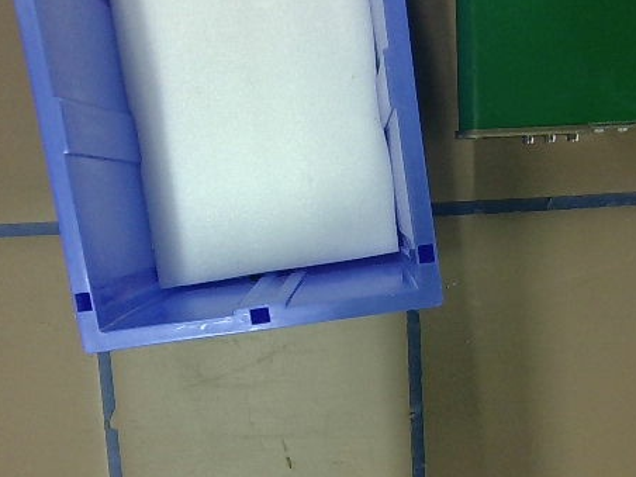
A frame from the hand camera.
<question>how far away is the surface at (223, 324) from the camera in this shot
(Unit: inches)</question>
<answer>14.4</answer>
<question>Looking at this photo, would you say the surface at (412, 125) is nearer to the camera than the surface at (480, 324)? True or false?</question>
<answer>true</answer>
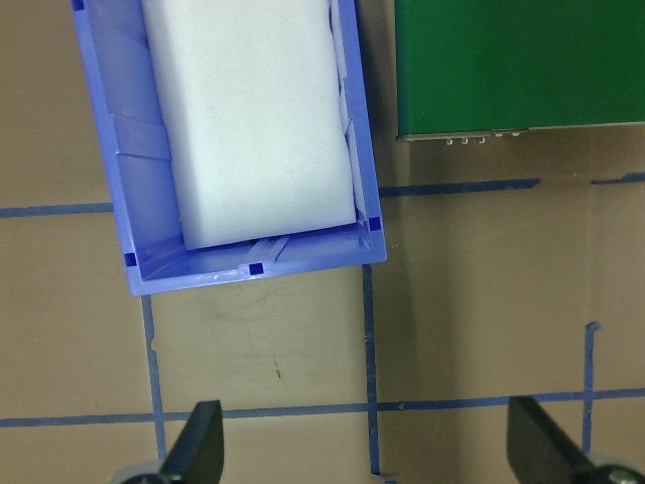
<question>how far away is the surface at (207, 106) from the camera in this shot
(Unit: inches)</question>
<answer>17.5</answer>
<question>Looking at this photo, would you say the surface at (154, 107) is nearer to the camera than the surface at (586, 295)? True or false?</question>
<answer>true</answer>
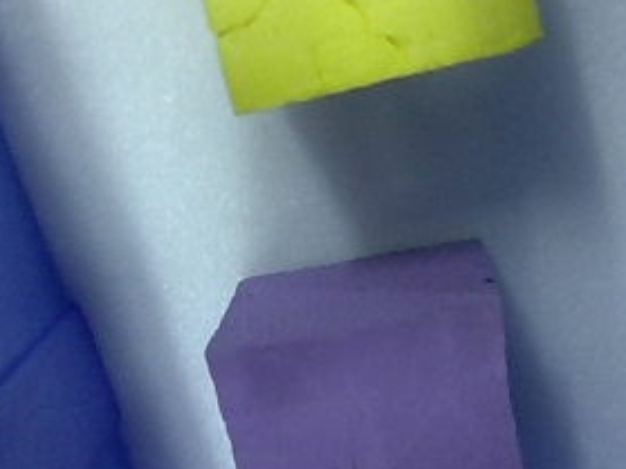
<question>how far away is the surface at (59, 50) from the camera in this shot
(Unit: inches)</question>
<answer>9.9</answer>
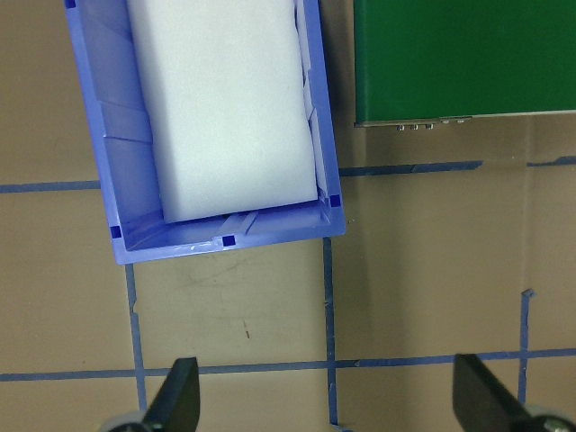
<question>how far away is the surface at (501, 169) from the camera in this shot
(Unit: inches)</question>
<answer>19.1</answer>
